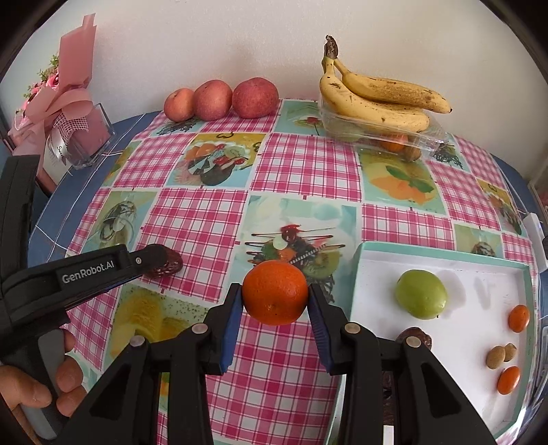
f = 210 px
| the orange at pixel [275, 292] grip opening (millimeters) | 36 |
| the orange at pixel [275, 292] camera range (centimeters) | 10.6 |
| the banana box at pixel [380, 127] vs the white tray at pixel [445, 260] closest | white tray |
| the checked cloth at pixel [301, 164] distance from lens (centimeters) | 24.3 |
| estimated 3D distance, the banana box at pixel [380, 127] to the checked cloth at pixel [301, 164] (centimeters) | 11.1 |
